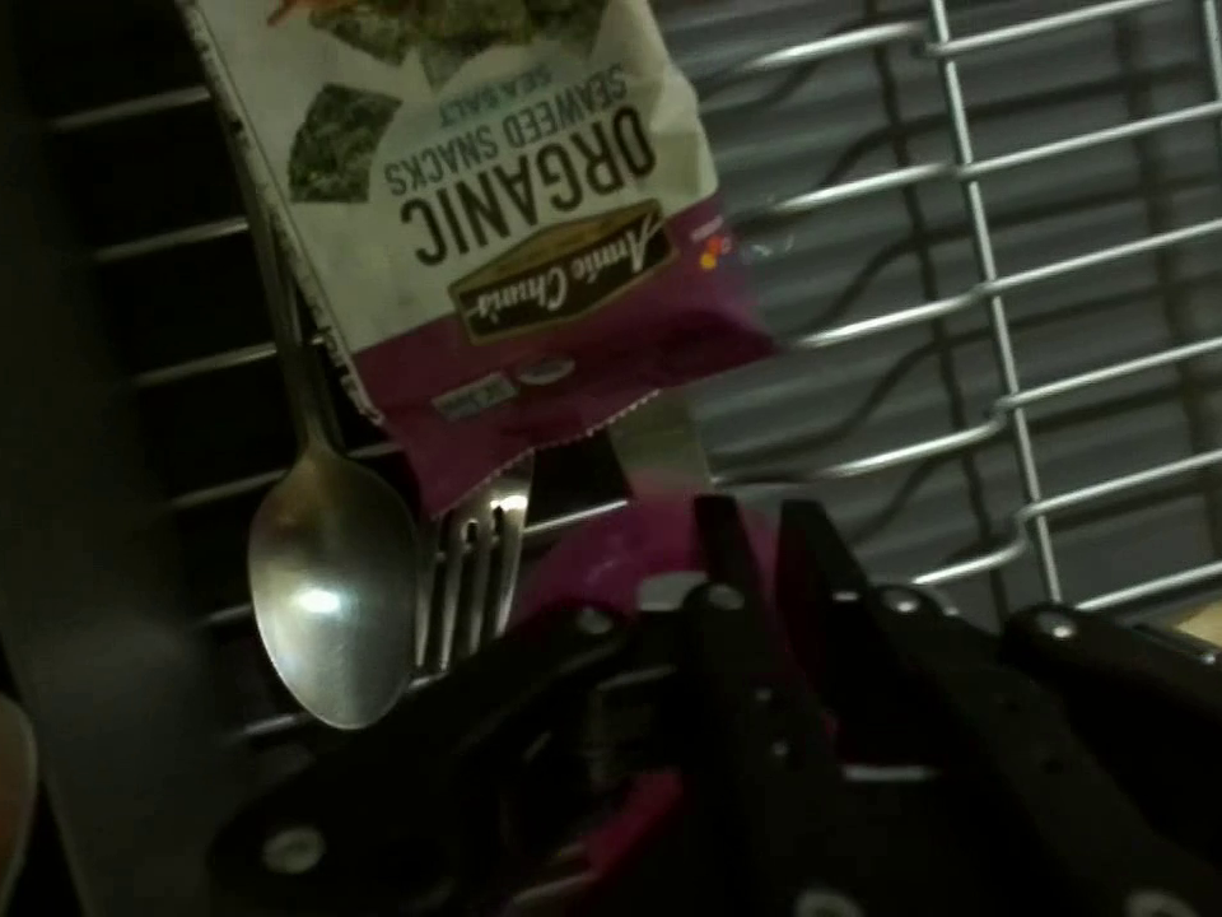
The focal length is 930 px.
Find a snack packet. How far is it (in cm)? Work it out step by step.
Location: (518, 178)
Edge pixels: (294, 264), (689, 84)
Size in the image = √((689 - 294)² + (264 - 84)²) = 434 px
True size ≈ 8.4 cm
Depth = focal length × true size / size in the image = 930 × 8.4 / 434 = 18.0 cm
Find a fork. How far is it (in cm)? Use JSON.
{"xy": [476, 567], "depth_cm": 22.9}
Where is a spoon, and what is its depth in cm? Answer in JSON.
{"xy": [332, 586], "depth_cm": 22.6}
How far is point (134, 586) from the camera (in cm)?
18.9
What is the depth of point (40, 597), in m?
0.143
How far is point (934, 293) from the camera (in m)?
0.268
